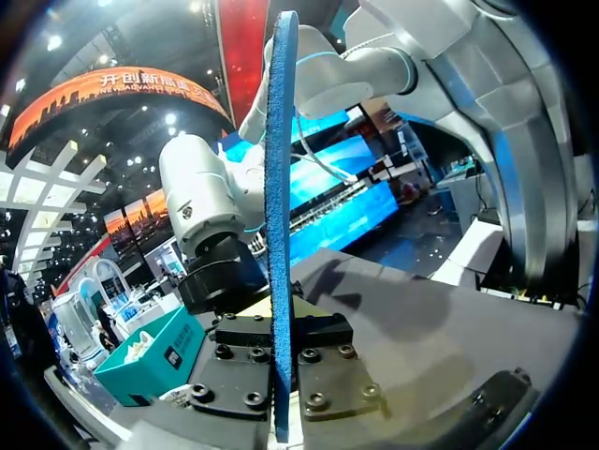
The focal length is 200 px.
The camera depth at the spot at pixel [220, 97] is 395.9 cm.
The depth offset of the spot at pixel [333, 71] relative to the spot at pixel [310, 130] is -210.2 cm.
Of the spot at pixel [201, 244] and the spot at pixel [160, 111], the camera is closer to the spot at pixel [201, 244].
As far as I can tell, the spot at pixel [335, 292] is 50.3 cm from the camera.
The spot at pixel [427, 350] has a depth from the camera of 18.5 cm.
